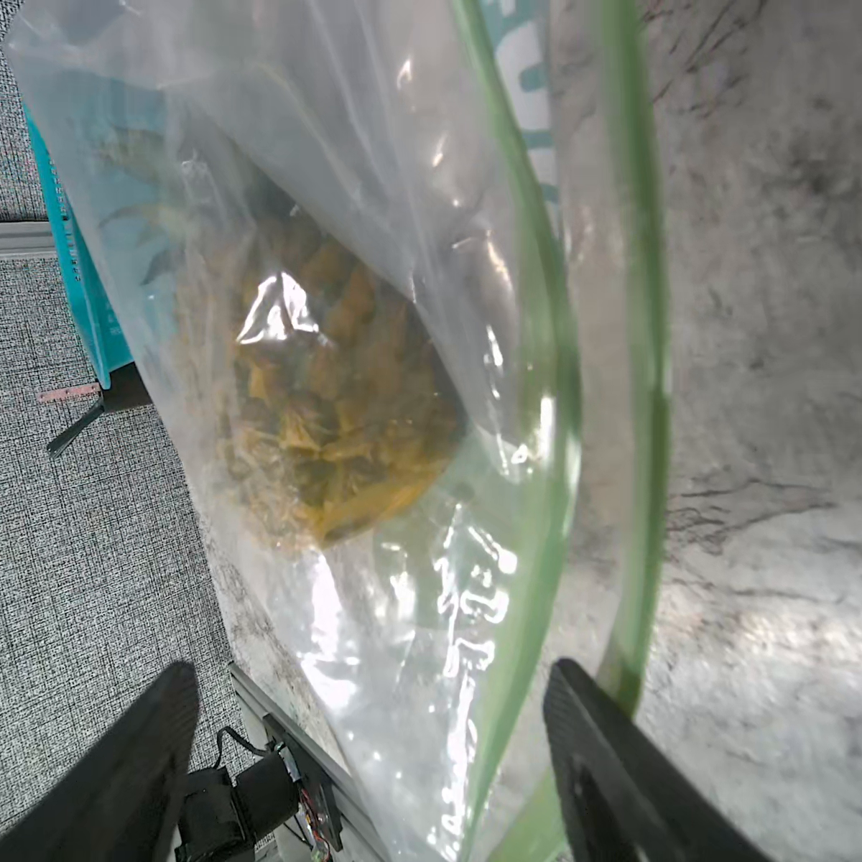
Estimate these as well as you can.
To reach the teal basket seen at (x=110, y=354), the hand has to go left.
Along the tool axis, the teal basket sits beyond the tool tip by three hundred forty-eight millimetres.
